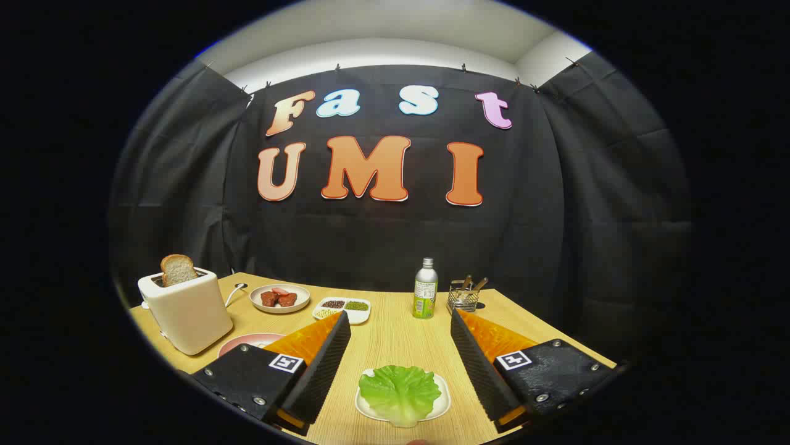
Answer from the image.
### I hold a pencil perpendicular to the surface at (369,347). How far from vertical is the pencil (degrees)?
0

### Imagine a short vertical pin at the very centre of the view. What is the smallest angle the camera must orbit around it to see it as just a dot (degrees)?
89

